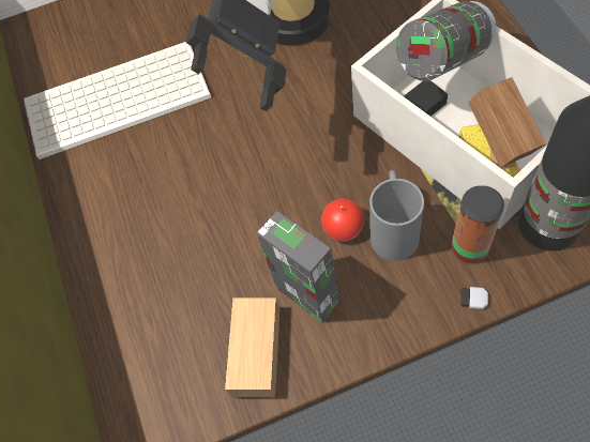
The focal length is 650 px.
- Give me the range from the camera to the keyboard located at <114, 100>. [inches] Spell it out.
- Forty-four inches.
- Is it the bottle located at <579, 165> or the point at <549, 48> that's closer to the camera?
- The bottle located at <579, 165>.
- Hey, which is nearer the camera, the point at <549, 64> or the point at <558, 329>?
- The point at <549, 64>.
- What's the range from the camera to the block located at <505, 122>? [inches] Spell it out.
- Thirty-five inches.
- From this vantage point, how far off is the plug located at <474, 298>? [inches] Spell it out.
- Thirty-five inches.
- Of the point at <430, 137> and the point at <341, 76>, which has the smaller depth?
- The point at <430, 137>.
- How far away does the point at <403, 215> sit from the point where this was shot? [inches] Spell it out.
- Thirty-eight inches.
